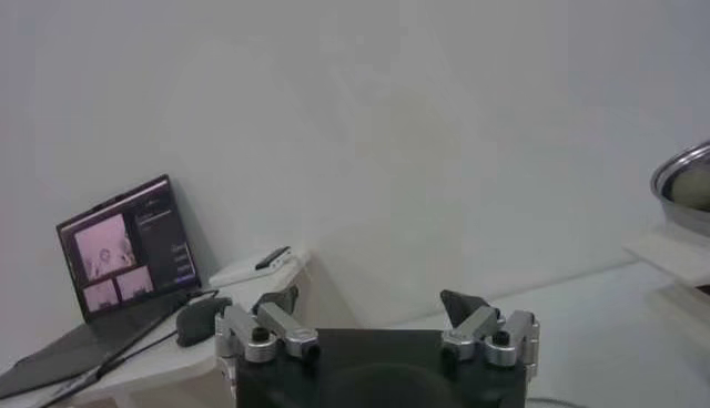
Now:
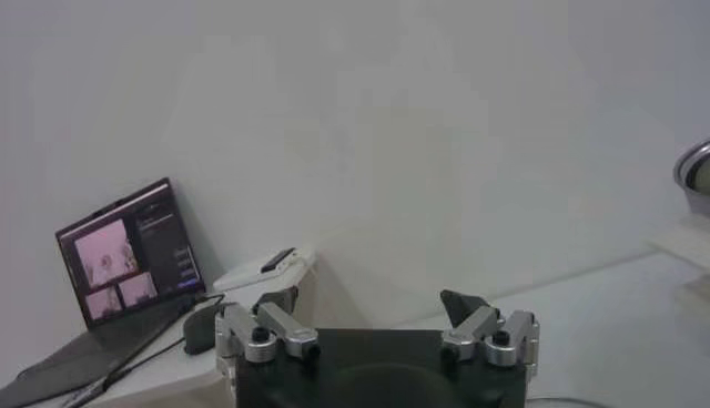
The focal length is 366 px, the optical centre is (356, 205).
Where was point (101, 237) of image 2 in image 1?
[100, 231]
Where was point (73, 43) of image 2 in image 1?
[79, 41]
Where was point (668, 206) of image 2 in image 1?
[655, 215]
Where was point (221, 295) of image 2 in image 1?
[215, 290]
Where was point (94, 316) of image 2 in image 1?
[91, 308]
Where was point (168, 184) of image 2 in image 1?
[167, 181]
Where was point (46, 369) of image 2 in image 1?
[42, 359]
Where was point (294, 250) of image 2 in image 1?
[288, 248]
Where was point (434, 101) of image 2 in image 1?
[428, 106]
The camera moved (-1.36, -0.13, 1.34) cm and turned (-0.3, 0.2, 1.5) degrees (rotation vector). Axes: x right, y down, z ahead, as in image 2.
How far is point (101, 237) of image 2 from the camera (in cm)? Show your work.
In image 1: (100, 231)
Lens distortion: small
Without the rotation = (100, 231) rotated by (0.3, -0.2, -1.5) degrees = (99, 236)
Disparity in x = 99 - 101 = -2 px, too small to triangulate
Depth ≈ 82.9 cm
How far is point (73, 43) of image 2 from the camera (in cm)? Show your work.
In image 1: (79, 41)
Lens distortion: small
Without the rotation = (79, 41) rotated by (0.3, -0.2, -1.5) degrees = (72, 46)
Disparity in y = 46 - 43 = 3 px, too small to triangulate
Depth ≈ 74.3 cm
